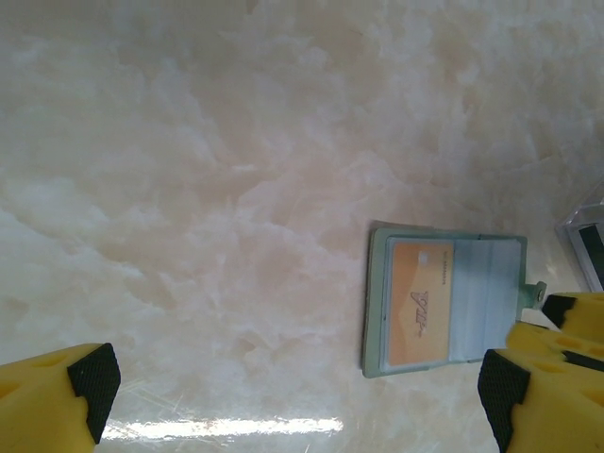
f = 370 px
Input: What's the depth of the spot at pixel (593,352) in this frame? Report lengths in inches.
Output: Approx. 6.7 inches.
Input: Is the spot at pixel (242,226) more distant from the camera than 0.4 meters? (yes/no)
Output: No.
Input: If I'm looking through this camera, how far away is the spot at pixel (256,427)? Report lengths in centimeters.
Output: Approx. 23.2 centimeters.
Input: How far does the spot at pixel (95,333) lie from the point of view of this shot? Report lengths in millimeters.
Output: Approx. 195 millimeters.
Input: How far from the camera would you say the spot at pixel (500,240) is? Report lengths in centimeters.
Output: Approx. 30.0 centimeters.
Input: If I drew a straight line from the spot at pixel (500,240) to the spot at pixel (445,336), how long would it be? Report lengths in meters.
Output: Approx. 0.093 meters.
